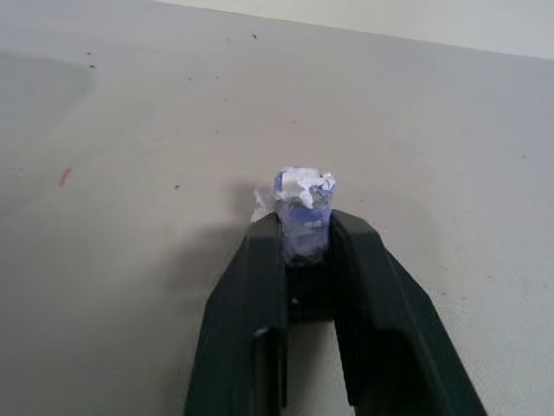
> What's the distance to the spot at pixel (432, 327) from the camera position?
0.062 m.
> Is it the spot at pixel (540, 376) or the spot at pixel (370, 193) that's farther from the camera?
The spot at pixel (370, 193).
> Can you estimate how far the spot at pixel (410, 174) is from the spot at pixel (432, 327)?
0.081 m.
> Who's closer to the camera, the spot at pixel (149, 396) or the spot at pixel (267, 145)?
The spot at pixel (149, 396).
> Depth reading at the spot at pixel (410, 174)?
0.131 m.
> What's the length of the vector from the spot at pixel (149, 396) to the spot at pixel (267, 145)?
0.092 m.
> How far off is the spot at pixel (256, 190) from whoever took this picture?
0.114 m.
